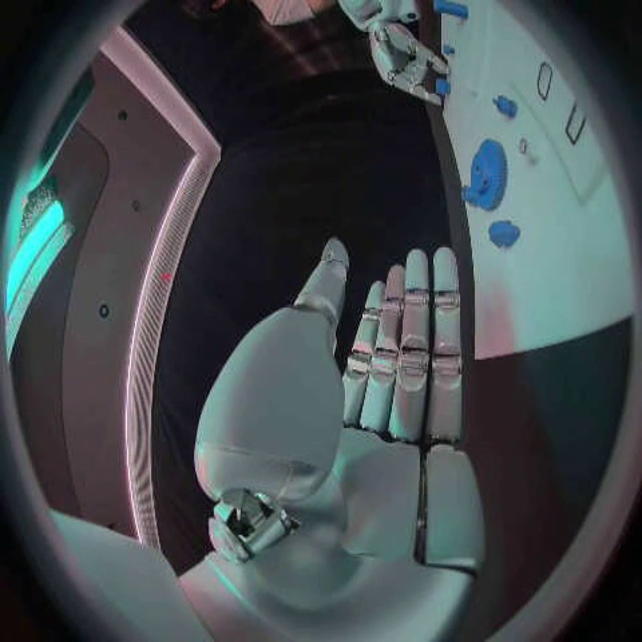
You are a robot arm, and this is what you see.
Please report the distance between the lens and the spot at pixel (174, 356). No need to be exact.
104 centimetres
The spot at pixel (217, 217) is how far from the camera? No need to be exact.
118 centimetres
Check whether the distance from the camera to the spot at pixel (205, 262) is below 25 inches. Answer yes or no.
No
